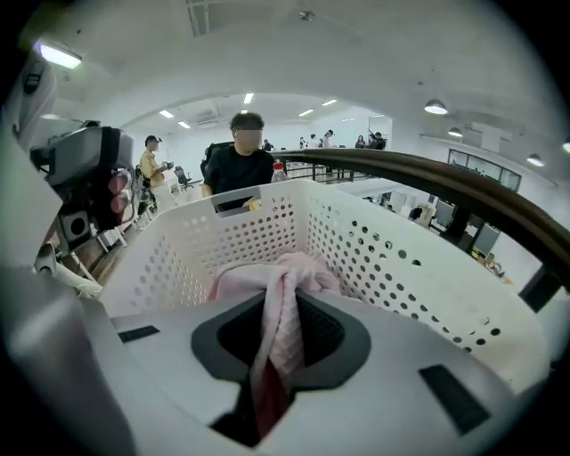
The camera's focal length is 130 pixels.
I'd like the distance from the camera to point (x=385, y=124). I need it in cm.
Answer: 320.5 cm.
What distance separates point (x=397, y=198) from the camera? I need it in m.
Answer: 5.105 m.
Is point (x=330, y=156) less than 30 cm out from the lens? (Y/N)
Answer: N.
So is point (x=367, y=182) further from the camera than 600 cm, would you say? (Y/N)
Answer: N.
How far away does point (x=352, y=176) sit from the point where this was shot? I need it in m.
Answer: 3.637 m.
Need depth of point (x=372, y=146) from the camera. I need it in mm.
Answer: 3809 mm.
